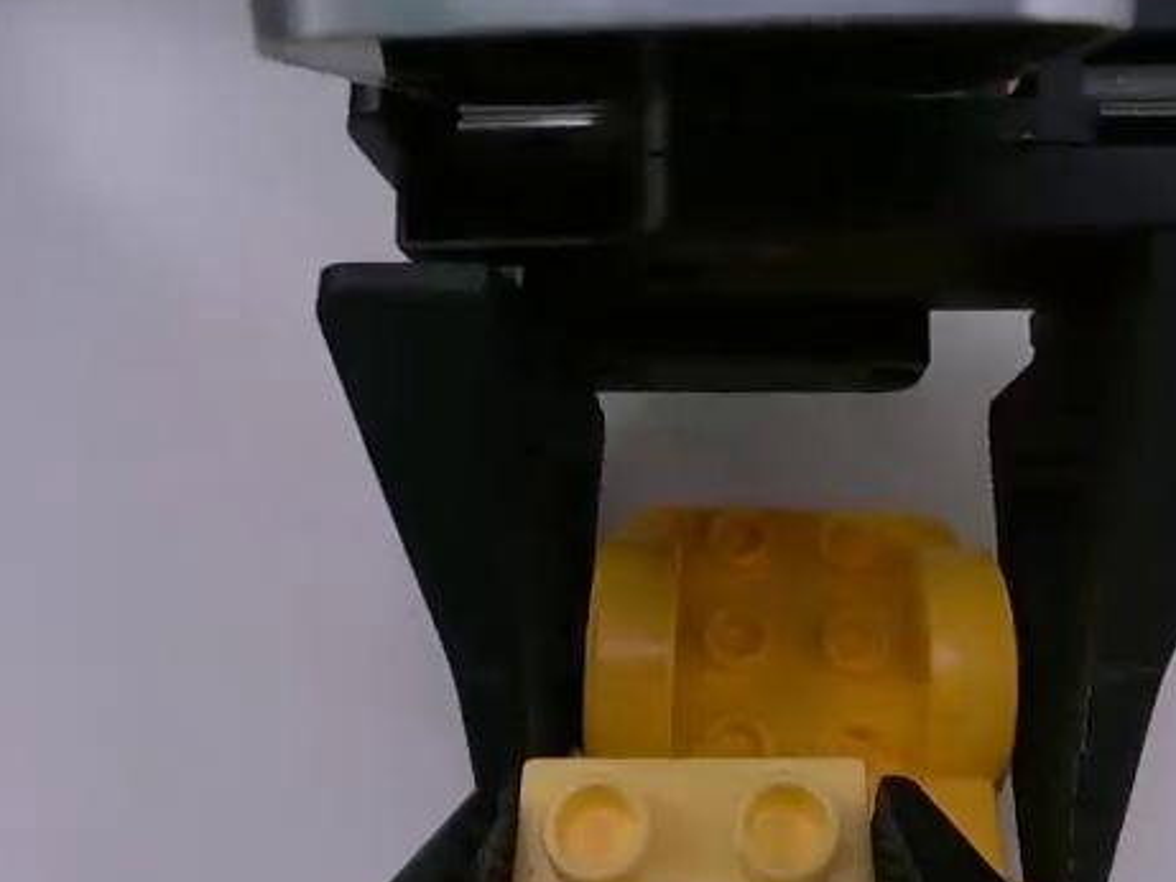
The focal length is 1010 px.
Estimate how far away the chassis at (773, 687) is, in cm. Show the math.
Real size ≈ 5.4 cm
Endpoints: (588, 679), (1016, 698)
Size in pixels = √((1016 - 588)² + (698 - 679)²) = 428 px
Distance from the camera = focal length × real size / size in pixels = 1010 × 5.4 / 428 = 12.7 cm
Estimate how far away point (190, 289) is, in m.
0.21
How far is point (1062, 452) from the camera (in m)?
0.12
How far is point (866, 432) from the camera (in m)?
0.19
